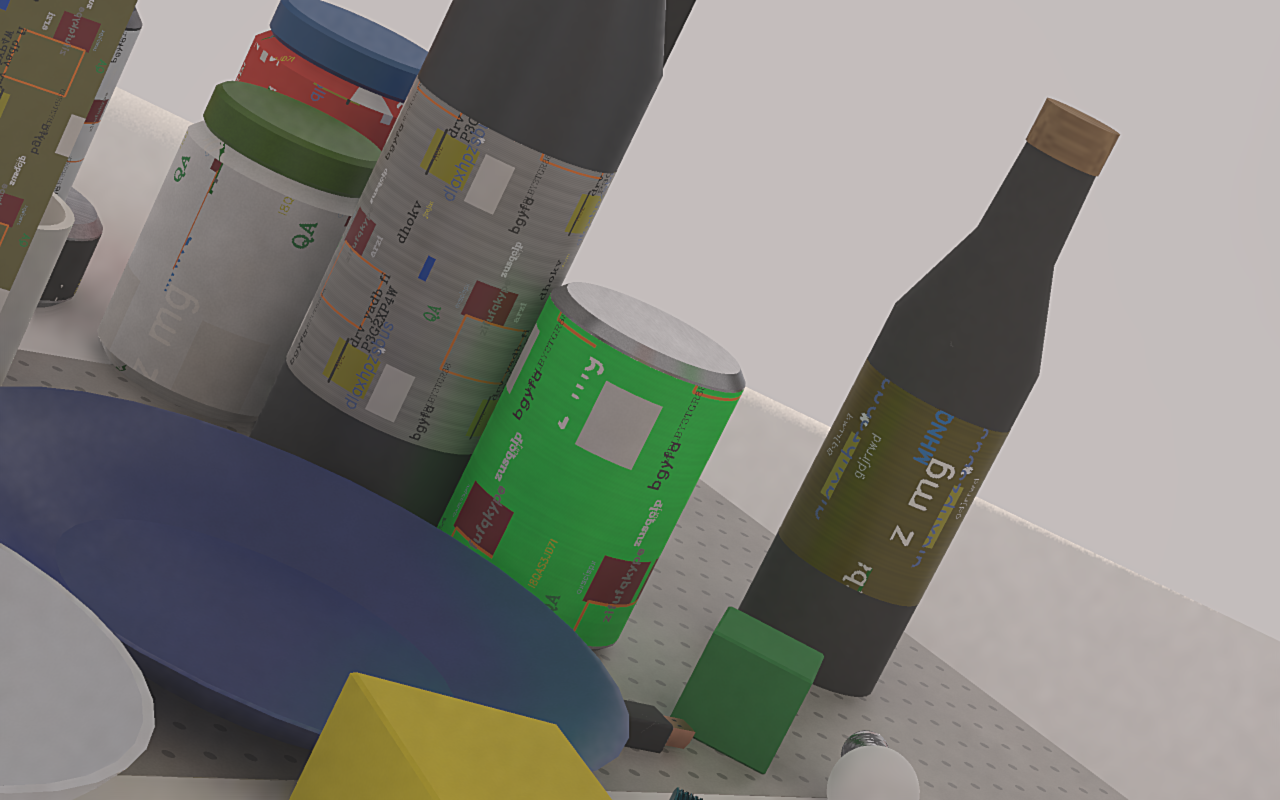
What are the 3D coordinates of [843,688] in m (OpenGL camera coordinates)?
(0.076, -0.108, -1.151)

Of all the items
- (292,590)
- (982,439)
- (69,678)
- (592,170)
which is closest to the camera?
(69,678)

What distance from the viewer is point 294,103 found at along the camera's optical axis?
1132 millimetres

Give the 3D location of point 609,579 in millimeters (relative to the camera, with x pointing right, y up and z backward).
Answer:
(-10, -61, -1041)

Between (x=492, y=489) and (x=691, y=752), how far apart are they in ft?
0.367

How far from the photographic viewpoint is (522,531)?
103.2 cm

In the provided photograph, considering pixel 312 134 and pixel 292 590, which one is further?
pixel 312 134

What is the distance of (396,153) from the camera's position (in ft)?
3.416

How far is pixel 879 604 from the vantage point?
44.92 inches

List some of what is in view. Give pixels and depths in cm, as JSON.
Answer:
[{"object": "bottle", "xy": [927, 418], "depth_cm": 112.1}, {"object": "plate", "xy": [276, 575], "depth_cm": 97.6}]

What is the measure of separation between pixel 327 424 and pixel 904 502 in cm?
22.1

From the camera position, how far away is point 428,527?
1026 millimetres

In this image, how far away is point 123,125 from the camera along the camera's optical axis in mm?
1471

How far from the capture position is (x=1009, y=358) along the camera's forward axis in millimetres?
1120

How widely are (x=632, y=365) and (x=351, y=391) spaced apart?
0.100 m

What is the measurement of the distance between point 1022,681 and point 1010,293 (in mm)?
232

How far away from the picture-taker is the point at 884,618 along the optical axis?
1.145 metres

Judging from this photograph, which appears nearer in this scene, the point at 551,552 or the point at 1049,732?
the point at 551,552
